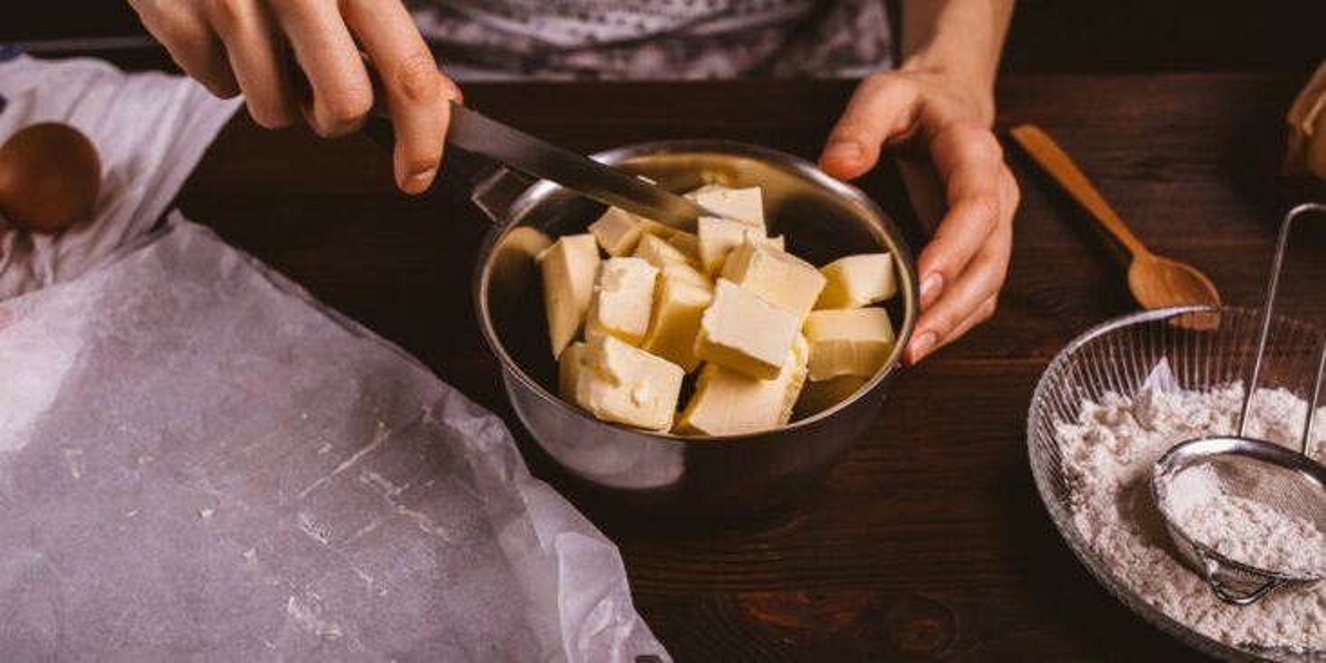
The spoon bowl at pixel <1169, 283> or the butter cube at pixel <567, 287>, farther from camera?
The spoon bowl, by depth.
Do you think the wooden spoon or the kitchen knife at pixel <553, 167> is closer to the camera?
The kitchen knife is nearer.
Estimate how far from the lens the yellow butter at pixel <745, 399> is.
0.53 metres.
